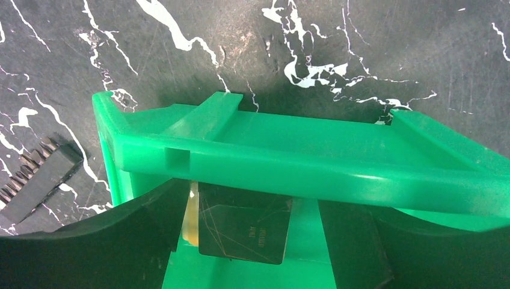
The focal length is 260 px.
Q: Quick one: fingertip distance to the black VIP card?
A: 2.1 centimeters
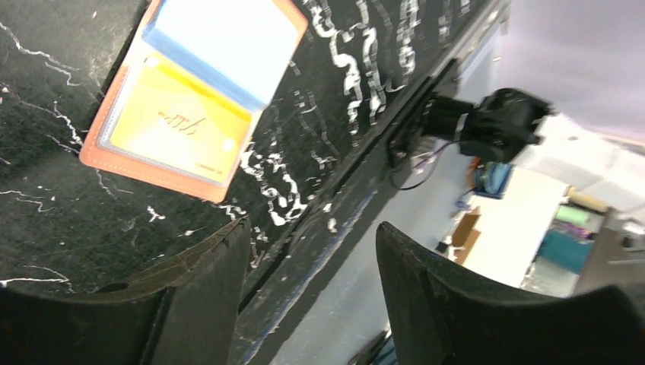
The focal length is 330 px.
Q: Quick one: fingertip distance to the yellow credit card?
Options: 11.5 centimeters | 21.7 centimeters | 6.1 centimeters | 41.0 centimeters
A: 11.5 centimeters
